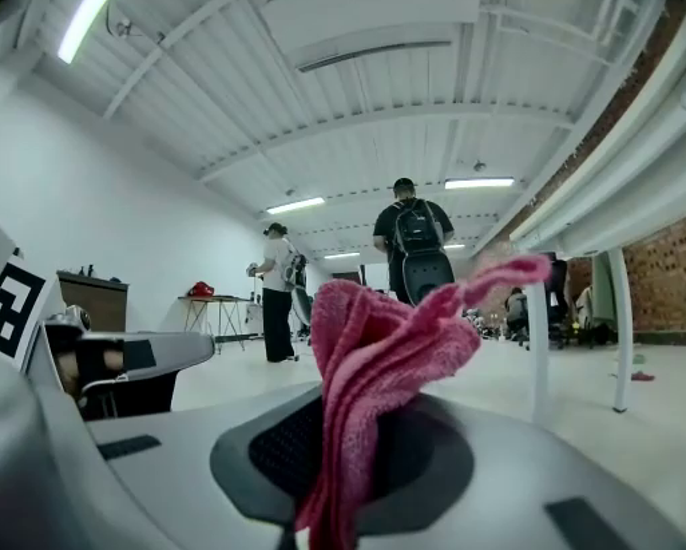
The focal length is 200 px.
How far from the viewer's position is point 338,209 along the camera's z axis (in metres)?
4.474

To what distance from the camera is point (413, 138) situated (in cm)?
248.8

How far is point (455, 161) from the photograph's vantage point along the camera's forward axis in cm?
283.7

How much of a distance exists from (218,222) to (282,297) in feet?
7.973

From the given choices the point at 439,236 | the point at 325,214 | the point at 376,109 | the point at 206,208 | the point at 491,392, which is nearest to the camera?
the point at 491,392

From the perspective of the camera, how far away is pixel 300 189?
3710mm

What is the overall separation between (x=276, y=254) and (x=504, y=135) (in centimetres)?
353.7

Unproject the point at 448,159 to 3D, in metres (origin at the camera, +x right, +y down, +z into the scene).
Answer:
(1.700, -1.874, 2.827)

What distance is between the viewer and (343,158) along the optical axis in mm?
2963

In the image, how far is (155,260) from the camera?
87.98 inches

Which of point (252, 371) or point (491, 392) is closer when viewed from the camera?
point (491, 392)

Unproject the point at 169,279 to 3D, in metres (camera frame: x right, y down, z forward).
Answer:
(-2.531, 0.038, 2.421)

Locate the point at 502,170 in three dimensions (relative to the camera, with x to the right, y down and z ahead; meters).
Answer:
(2.834, -1.894, 2.857)

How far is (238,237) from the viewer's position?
384.6 centimetres

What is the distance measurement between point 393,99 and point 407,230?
1.842 metres

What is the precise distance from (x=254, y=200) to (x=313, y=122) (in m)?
2.230

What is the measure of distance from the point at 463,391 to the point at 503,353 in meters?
1.390

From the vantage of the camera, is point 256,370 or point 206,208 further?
point 206,208

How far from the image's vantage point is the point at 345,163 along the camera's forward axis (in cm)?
308.4

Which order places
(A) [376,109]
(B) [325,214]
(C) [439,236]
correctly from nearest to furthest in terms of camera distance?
(C) [439,236], (A) [376,109], (B) [325,214]

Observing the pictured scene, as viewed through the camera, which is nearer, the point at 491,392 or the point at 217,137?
the point at 491,392

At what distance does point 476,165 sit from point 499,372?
106.97 inches

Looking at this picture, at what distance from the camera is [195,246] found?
9.496ft
